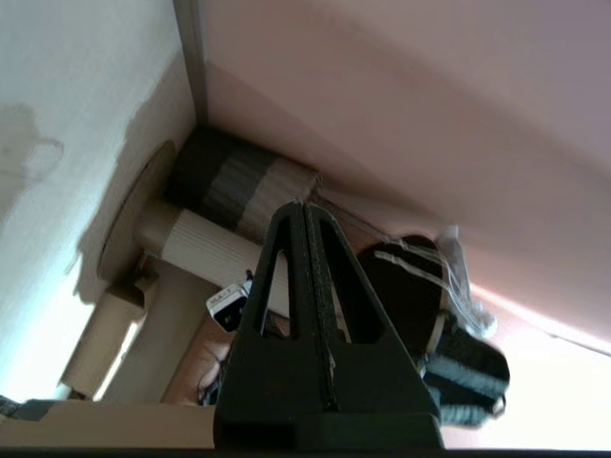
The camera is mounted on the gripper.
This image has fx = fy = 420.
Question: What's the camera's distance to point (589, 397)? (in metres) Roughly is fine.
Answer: Roughly 2.21 m

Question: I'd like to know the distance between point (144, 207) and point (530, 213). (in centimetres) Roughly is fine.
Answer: Roughly 86 cm

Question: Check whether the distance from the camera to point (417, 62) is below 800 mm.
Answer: Yes

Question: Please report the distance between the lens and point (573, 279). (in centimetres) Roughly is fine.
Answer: Roughly 116 cm

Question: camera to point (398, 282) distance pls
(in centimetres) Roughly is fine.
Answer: Roughly 98 cm

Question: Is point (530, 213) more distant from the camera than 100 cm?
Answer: No

